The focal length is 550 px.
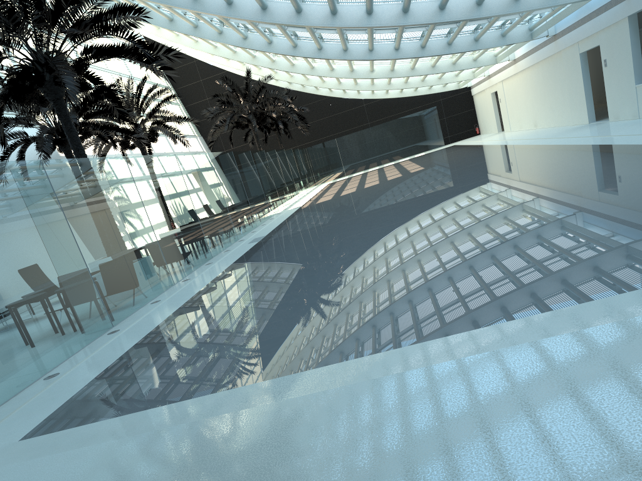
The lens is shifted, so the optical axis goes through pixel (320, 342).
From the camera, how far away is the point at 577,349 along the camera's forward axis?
3240mm

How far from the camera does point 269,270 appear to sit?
31.8 feet

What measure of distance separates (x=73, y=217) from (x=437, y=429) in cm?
746

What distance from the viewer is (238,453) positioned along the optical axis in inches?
129

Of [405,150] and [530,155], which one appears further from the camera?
[405,150]

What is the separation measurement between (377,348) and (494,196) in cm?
688

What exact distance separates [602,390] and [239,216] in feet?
51.8

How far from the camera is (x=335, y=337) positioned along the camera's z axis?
497 cm

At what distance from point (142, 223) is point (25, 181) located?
318cm

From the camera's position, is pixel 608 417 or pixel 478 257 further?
pixel 478 257

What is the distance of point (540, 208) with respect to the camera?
7.72 meters

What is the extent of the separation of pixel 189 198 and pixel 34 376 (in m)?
7.79

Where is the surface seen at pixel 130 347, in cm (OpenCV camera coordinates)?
(-249, 8, 713)

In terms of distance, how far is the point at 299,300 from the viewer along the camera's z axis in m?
6.78

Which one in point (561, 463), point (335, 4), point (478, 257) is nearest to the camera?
point (561, 463)

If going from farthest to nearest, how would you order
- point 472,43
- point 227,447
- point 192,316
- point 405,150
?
point 405,150 > point 472,43 > point 192,316 > point 227,447

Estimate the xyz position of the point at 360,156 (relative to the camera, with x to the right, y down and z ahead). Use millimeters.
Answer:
(2737, -12950, 38177)

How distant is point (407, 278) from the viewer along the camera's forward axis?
6232 mm

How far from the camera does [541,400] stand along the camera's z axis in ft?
9.24

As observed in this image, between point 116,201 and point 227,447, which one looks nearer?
point 227,447

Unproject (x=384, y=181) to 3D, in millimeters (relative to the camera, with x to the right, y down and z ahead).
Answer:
(2608, -6636, 22622)

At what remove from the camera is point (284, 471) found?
115 inches

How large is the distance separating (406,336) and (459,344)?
61 centimetres
